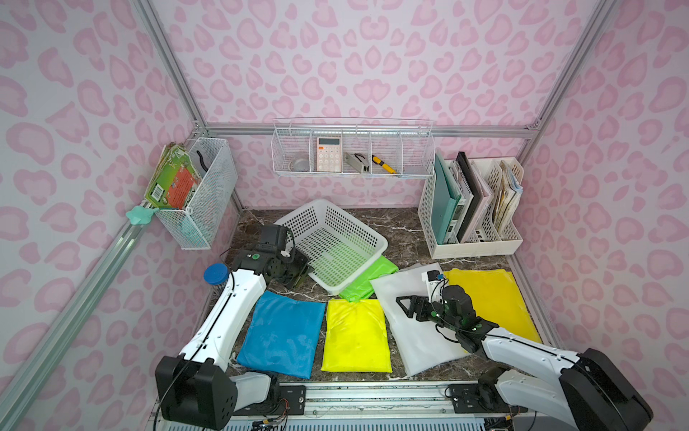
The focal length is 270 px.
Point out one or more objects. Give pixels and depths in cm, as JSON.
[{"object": "yellow utility knife", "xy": [375, 159], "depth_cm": 100.6}, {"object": "white pink calculator", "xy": [329, 151], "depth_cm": 96.6}, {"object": "teal folder", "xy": [446, 199], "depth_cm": 83.4}, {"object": "green red booklet", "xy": [176, 176], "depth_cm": 74.4}, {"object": "round metal tin", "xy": [296, 164], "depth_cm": 95.4}]
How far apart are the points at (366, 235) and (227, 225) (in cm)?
66.1
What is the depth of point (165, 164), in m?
0.69
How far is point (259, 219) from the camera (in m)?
1.20
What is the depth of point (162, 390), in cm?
40.0
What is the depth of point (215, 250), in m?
1.09
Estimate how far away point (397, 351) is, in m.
0.83
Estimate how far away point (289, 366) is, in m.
0.80
